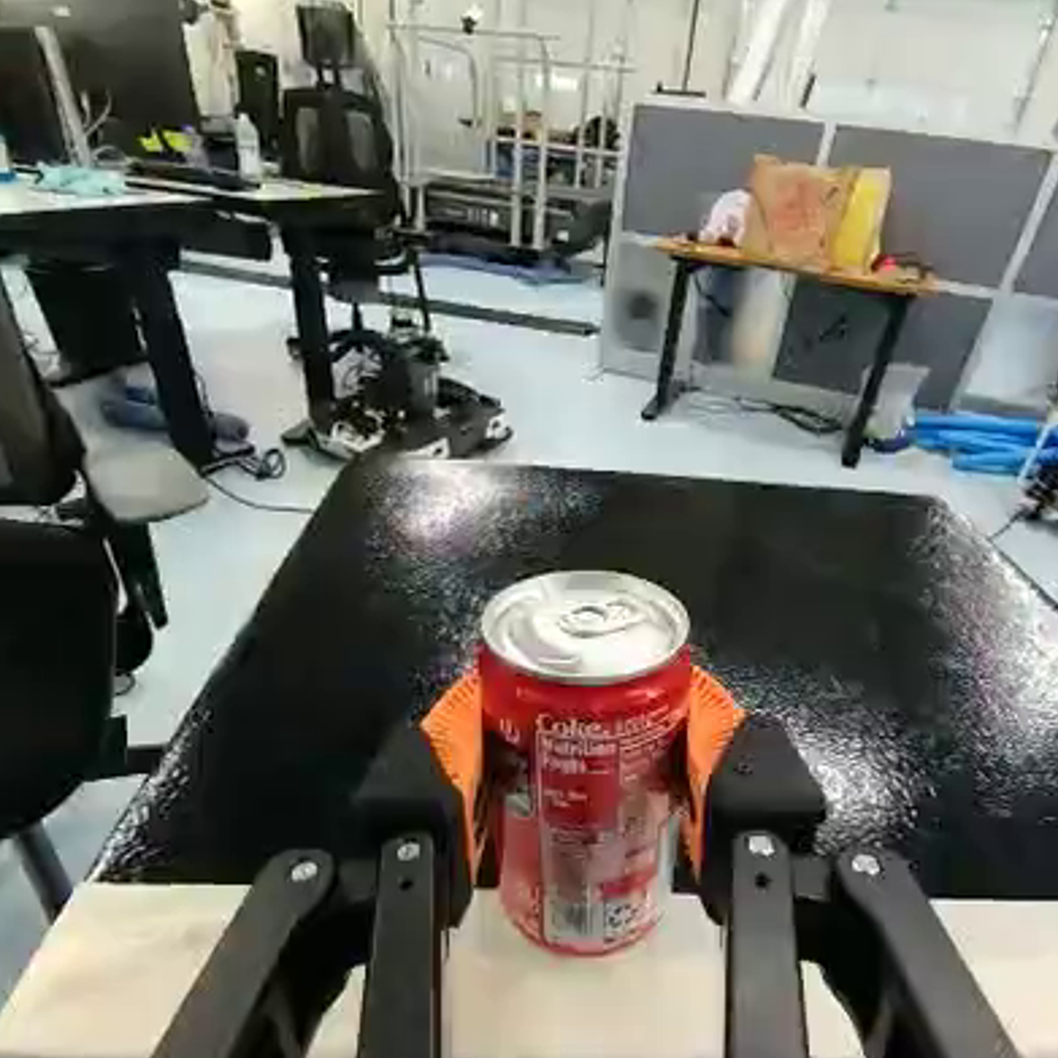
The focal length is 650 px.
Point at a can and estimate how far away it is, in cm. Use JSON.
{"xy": [583, 788], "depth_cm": 15.8}
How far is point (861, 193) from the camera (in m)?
2.263
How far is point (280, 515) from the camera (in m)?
1.917
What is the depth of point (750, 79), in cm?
299.6
